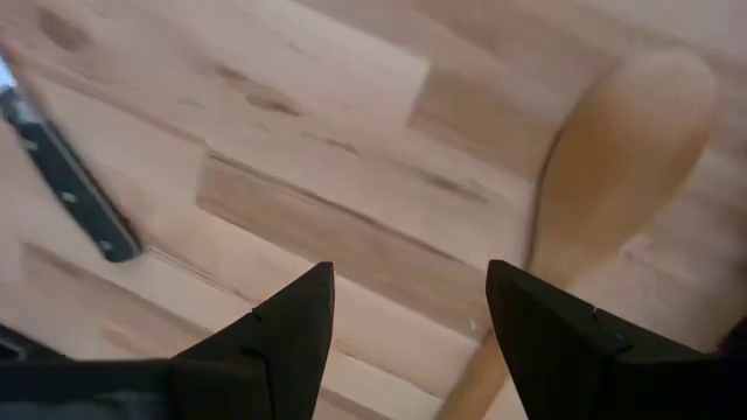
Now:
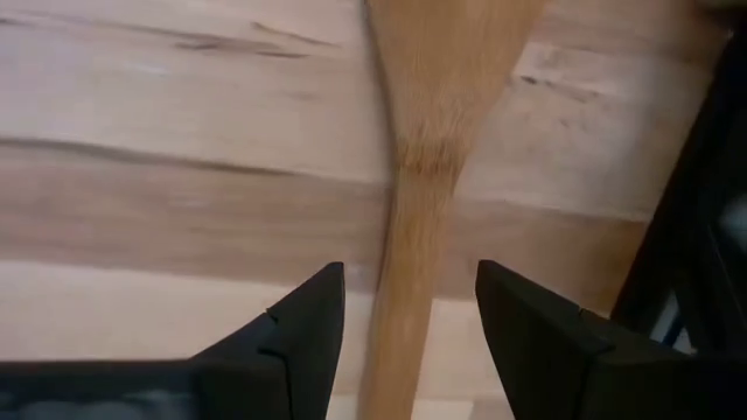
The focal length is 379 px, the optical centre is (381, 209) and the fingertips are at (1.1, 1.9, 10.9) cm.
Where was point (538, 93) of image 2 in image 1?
[632, 263]
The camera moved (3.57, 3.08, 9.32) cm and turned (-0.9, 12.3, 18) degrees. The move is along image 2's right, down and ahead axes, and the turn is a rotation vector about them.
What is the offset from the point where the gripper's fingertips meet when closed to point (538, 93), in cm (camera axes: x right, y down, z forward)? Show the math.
Same point in image 1: (632, 263)
Lens distortion: small
Corrected for the turn = (632, 263) rotated by (0.9, -12.3, -18) degrees = (532, 192)
Shift in y = 192 − 93 = 99 px
Pixels from centre = 192 − 209 = -17 px
Depth = (focal length × move down − pixels from centre × move ahead) ÷ shift = (379 × 3.08 − (-17) × 9.32) ÷ 99 = (1167.32 − (-158.44)) ÷ 99 = 1325.76 ÷ 99 = 13.4 cm
Right of the camera = (x − centre x) × depth ÷ focal length = (538 − 381) × 13.4 ÷ 379 = 5.6 cm
Down from the camera = (y − centre y) × depth ÷ focal length = (93 − 209) × 13.4 ÷ 379 = -4.1 cm
From the fingertips = (right, down, depth) − fingertips = (5.6, -4.1, 13.4) − (1.1, 1.9, 10.9) = (4.5, -6.0, 2.5) cm
Between the fingers? no
